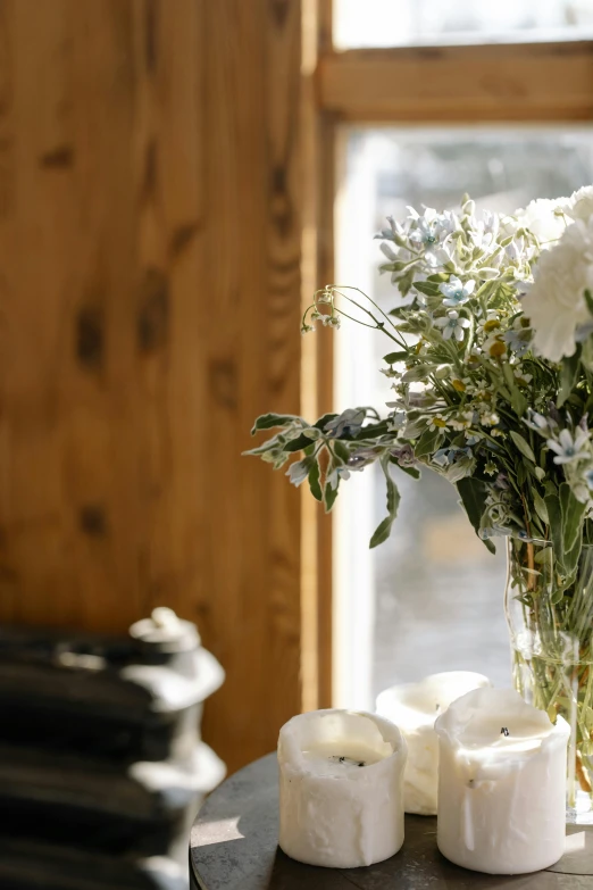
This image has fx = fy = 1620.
Operator: How long is the white pillar candle near [500, 784] please?
Robot: 102 mm.
Operator: How long is the green leaf near [391, 506] please?
Robot: 52 mm.
Operator: Quick one: depth of the white flower near [545, 218]?
Robot: 905 mm.
Operator: From this photo, how wide is the white pillar candle near [500, 784]?
Robot: 70 mm.
